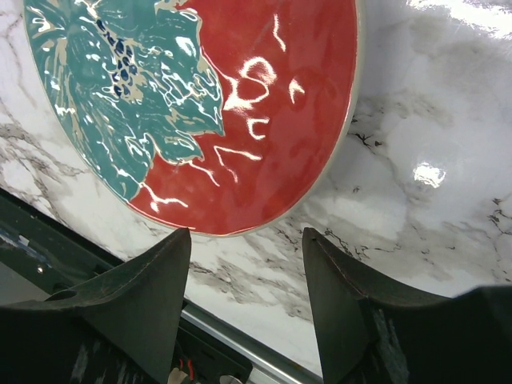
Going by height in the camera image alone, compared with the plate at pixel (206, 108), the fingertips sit lower.
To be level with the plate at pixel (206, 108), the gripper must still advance 8 centimeters.
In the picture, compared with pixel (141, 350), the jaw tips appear higher.
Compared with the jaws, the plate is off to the left.
